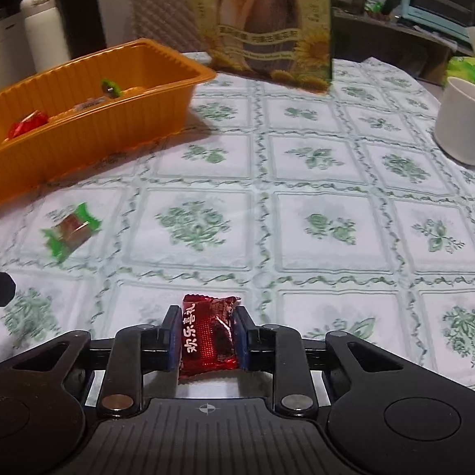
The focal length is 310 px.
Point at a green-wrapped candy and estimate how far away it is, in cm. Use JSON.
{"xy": [71, 232], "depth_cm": 20.7}
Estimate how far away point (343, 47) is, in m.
1.047
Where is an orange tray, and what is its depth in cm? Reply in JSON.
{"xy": [109, 129], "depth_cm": 25.4}
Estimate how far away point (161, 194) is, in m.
0.243
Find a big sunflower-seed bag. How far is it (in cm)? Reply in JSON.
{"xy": [263, 18], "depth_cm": 30.9}
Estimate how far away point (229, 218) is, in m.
0.223
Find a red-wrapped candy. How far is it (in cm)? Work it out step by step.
Pixel: (209, 335)
Endpoints: (209, 372), (211, 296)
Apparent size = √((211 - 209)² + (372 - 296)²) = 76 px
Actual size ≈ 3.7 cm
Depth = focal length · actual size / apparent size = 310 · 3.7 / 76 = 15.1 cm
